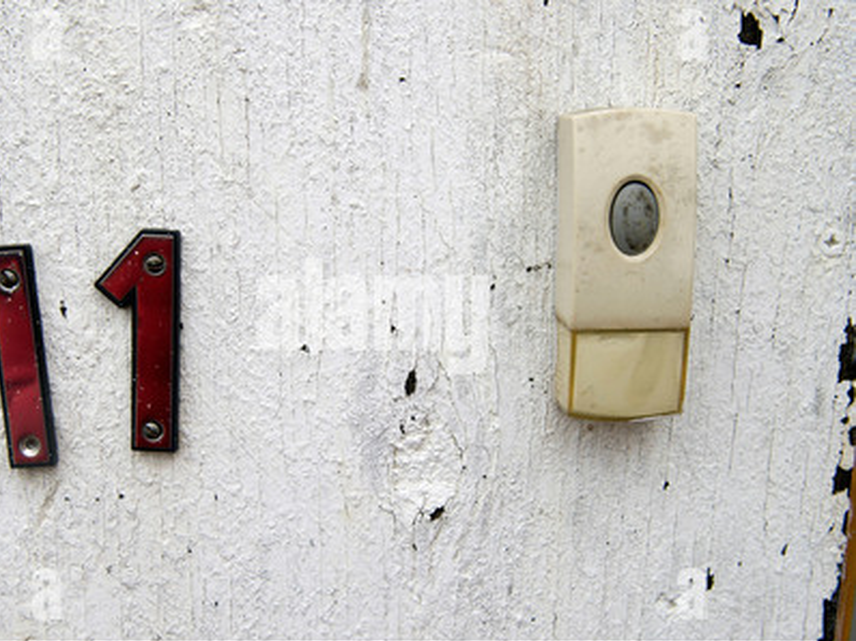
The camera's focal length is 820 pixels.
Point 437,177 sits 9in from the camera.
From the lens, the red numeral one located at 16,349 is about 9in away.
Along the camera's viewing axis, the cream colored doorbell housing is 8in out.
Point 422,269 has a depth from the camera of 9in.
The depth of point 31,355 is 9in.
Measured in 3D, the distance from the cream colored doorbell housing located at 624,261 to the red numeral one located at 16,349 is 7in.
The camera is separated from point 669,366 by 9in.
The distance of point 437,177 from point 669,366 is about 3in.
